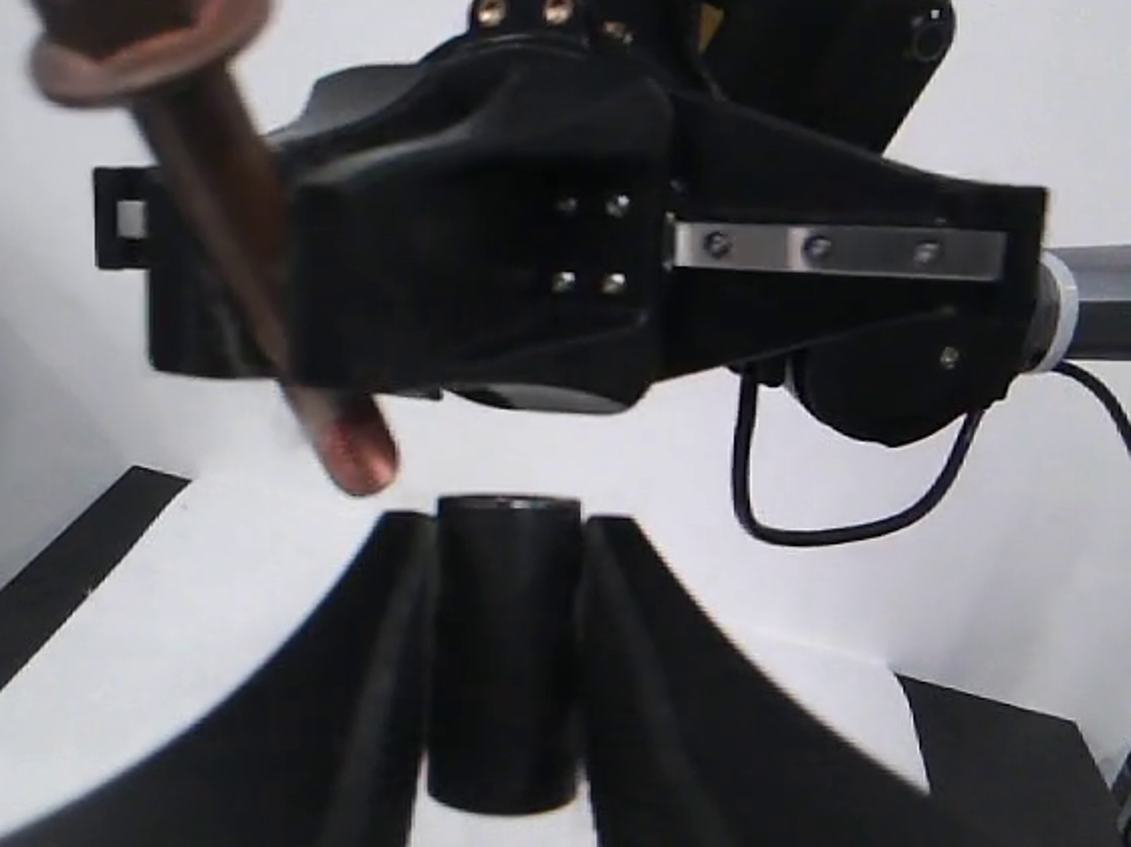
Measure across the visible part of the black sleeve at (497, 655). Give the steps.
Physical span ≈ 1.5 cm
Opposite edges: (434, 653), (575, 658)
Apparent span = √((575 − 434)² + (658 − 653)²) = 141 px
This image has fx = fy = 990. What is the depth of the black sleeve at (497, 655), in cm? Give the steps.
Depth = focal length × physical span ÷ apparent span = 990 × 1.5 ÷ 141 = 10.5 cm
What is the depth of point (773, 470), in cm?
71.5
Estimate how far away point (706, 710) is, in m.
0.077
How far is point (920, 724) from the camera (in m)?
0.719
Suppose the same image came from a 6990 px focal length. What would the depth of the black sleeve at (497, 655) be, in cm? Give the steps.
Depth = focal length × physical span ÷ apparent span = 6990 × 1.5 ÷ 141 = 74.4 cm
